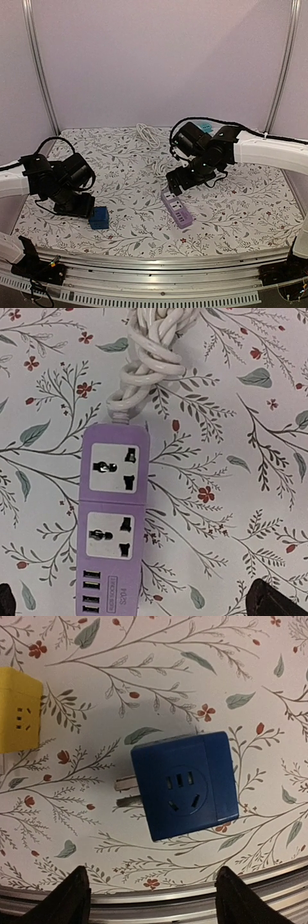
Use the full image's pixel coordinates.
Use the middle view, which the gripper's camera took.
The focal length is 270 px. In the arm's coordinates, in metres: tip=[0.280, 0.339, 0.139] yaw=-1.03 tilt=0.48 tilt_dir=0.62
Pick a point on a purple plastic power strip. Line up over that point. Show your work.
Purple plastic power strip: at (112, 518)
Going straight down, the gripper lands at: (136, 540)
Offset right in the image ~ -0.017 m
Offset up in the image ~ 0.017 m
Image right, in the arm's axes = (cos(yaw), sin(yaw)) = (cos(-1.03), sin(-1.03)) = (0.515, -0.857)
Image up, in the arm's axes = (-sin(yaw), cos(yaw)) = (0.857, 0.515)
Move = offset right * image right + offset up * image up = -0.017 * (0.515, -0.857) + 0.017 * (0.857, 0.515) = (0.006, 0.023) m
Goal = tip + move = (0.280, 0.339) + (0.006, 0.023) = (0.286, 0.362) m
Distance to move = sqrt(0.006**2 + 0.023**2) = 0.024 m
Lined up before the move (within 0.02 m)? 0.024 >= 0.02, so no
